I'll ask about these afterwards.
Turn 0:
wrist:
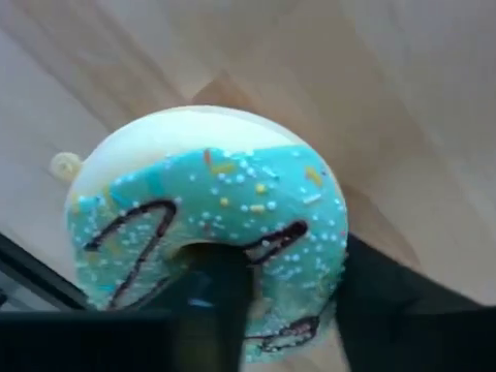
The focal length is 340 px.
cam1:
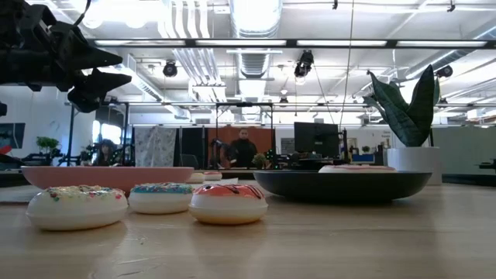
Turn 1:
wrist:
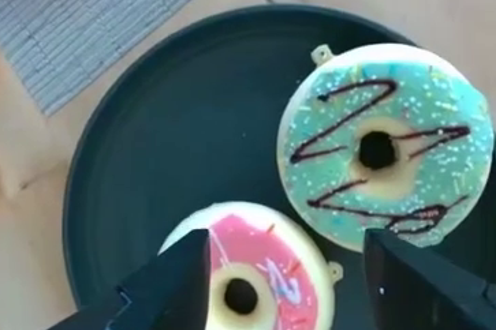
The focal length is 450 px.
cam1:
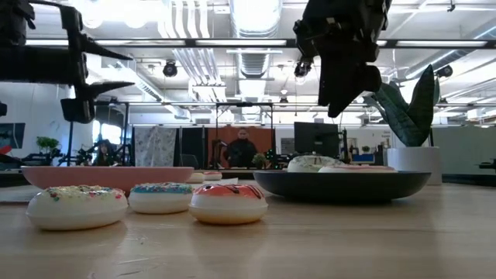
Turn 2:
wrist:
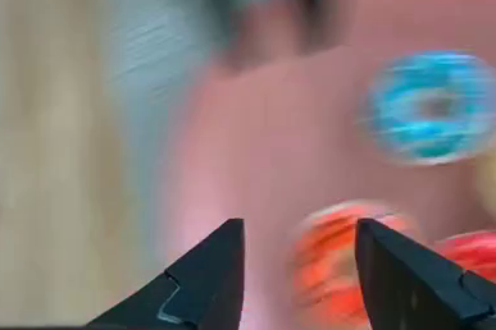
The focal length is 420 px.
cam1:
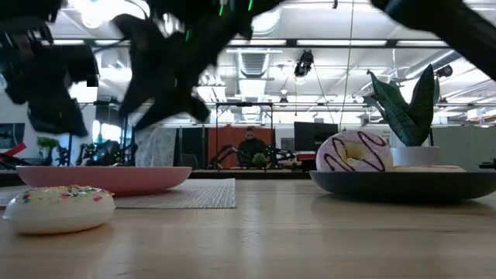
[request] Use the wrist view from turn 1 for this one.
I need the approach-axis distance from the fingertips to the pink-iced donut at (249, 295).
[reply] 2.6 in.
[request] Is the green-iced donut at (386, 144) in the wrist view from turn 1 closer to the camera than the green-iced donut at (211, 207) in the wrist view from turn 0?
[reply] No.
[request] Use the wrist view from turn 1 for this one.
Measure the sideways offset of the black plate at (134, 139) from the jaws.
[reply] Left by 2.8 in.
